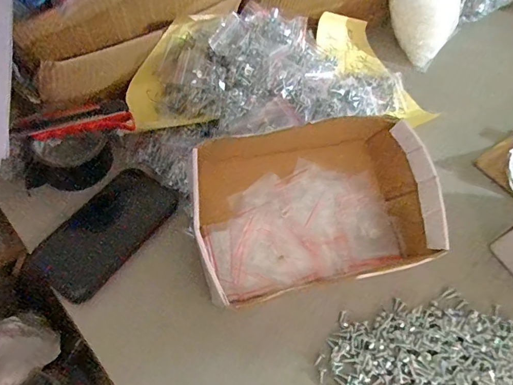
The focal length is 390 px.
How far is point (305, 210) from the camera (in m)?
0.375
